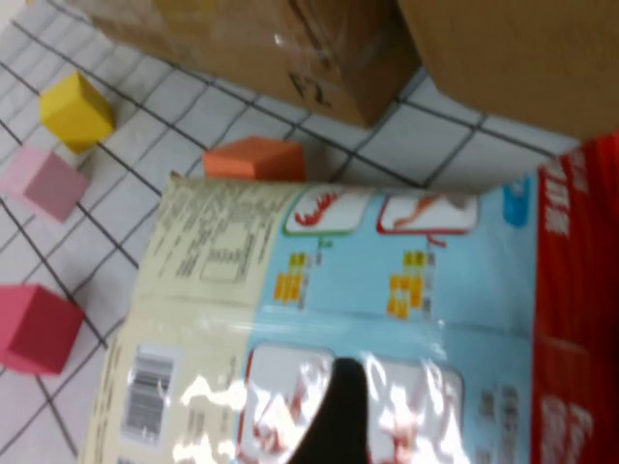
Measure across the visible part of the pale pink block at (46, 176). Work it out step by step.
Actual size ≈ 3.4 cm
Opposite edges: (31, 205), (58, 155)
Size in the image = √((58 − 31)² + (205 − 155)²) = 57 px
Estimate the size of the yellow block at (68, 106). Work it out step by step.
Actual size ≈ 5.1 cm
Opposite edges: (50, 88), (101, 139)
Size in the image = √((101 − 50)² + (139 − 88)²) = 72 px
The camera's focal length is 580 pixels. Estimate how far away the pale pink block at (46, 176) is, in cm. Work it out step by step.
Depth = focal length × actual size ÷ size in the image = 580 × 3.4 ÷ 57 = 34.6 cm
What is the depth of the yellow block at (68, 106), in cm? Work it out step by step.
Depth = focal length × actual size ÷ size in the image = 580 × 5.1 ÷ 72 = 41.1 cm
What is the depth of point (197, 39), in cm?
32.2
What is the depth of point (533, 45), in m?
0.211
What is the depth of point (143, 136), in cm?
37.3
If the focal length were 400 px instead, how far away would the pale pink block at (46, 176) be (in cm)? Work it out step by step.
Depth = focal length × actual size ÷ size in the image = 400 × 3.4 ÷ 57 = 23.9 cm
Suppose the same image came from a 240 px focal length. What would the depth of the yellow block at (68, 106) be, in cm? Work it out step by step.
Depth = focal length × actual size ÷ size in the image = 240 × 5.1 ÷ 72 = 17.0 cm
